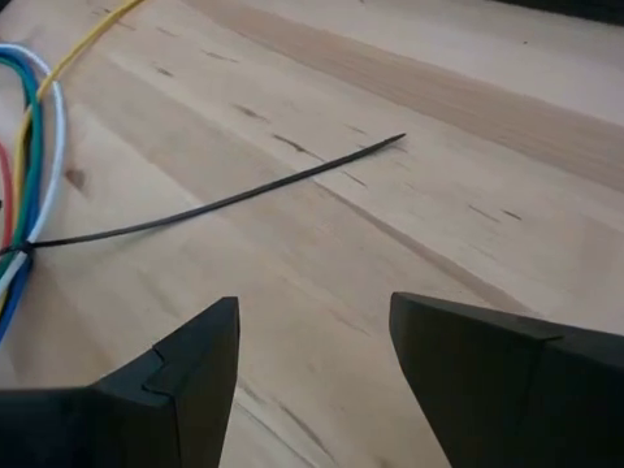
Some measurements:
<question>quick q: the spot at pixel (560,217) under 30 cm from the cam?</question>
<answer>Yes.</answer>
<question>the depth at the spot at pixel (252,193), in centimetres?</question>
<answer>22.1</answer>
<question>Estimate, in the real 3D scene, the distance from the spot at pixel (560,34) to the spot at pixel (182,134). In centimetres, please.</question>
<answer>20.8</answer>
